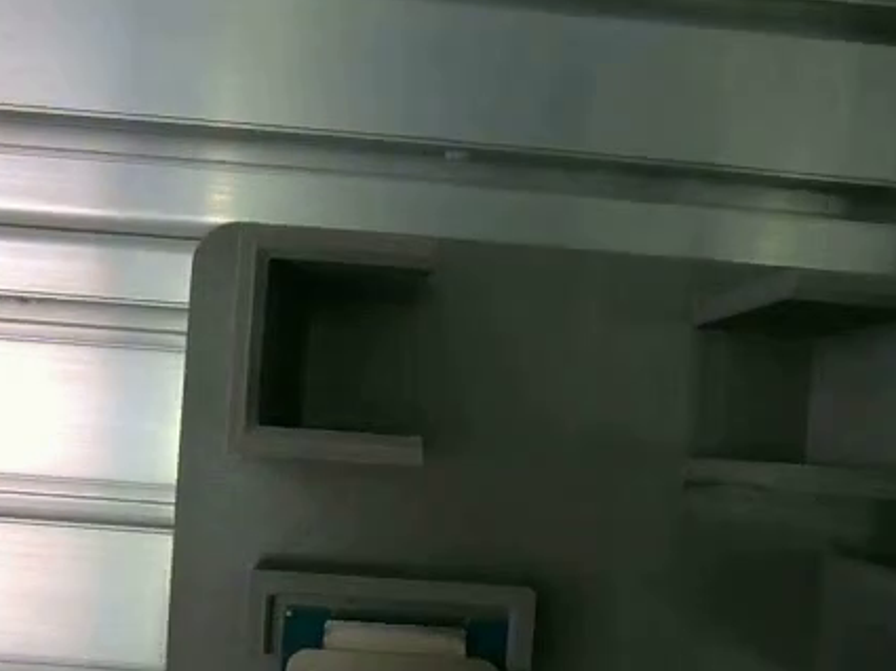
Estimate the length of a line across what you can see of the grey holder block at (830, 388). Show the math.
True size ≈ 3.7 cm
Edge pixels: (824, 492), (837, 277)
Size in pixels = √((837 - 824)² + (492 - 277)²) = 215 px
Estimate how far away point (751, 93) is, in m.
0.182
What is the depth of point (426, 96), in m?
0.180
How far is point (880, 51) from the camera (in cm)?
18.2
